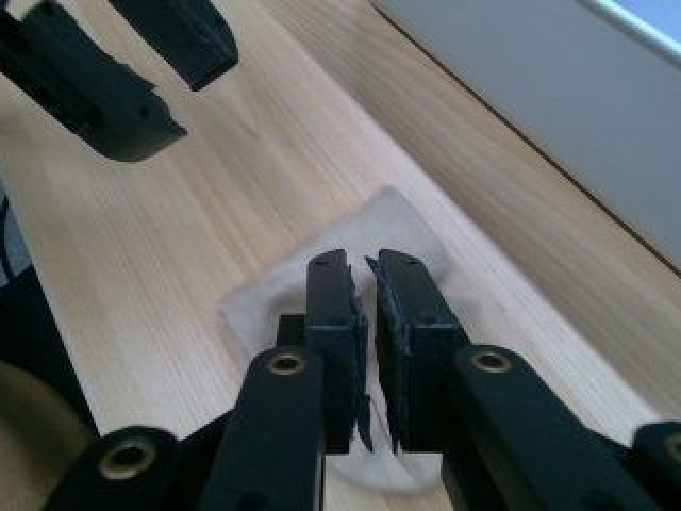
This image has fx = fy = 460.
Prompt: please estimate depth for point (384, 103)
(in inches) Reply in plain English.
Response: Point (384, 103) lies at roughly 9.0 in from the camera.

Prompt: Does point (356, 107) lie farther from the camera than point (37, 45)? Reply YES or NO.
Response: YES

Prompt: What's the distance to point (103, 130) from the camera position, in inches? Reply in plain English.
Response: From where the picture was taken, point (103, 130) is about 4.3 in away.

